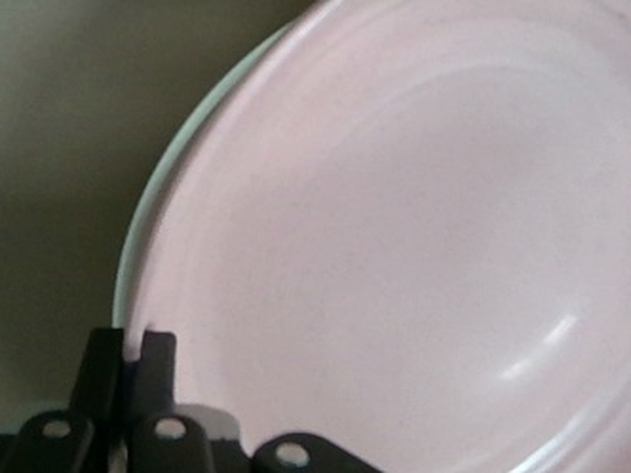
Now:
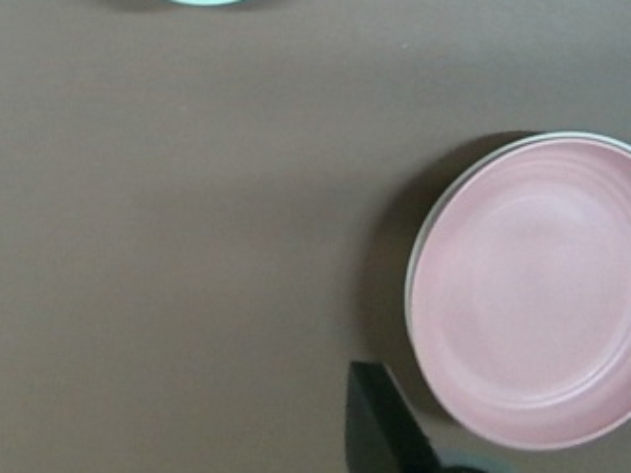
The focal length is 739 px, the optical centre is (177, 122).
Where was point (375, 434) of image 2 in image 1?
on the gripper
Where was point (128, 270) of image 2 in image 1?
out of view
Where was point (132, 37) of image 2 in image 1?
out of view
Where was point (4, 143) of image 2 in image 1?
out of view
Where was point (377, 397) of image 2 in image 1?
on the gripper
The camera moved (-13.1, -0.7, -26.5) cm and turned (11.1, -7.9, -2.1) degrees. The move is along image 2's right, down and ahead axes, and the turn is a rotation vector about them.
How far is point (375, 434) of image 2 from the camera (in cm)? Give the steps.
In image 1: it moves with the camera, so can't triangulate
Depth ~ 12.7 cm
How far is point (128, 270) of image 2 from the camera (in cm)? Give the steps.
In image 1: out of view, so can't triangulate
Depth ~ 46.3 cm
